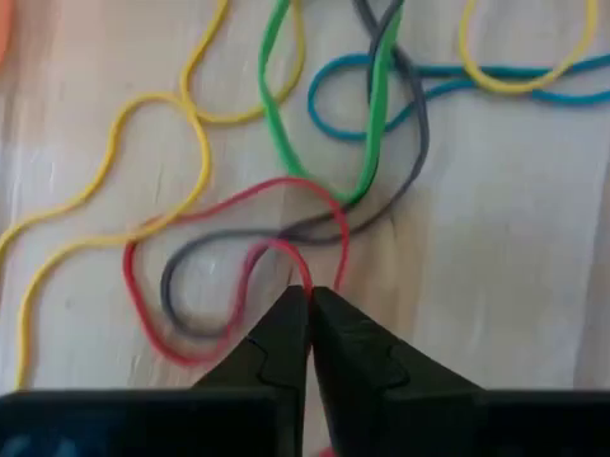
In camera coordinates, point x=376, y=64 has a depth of 118 mm.
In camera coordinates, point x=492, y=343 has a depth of 120 mm.
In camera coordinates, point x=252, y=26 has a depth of 127 mm.
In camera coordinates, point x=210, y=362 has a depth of 129 mm.
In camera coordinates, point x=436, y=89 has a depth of 121 mm.
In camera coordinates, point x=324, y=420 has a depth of 125 mm.
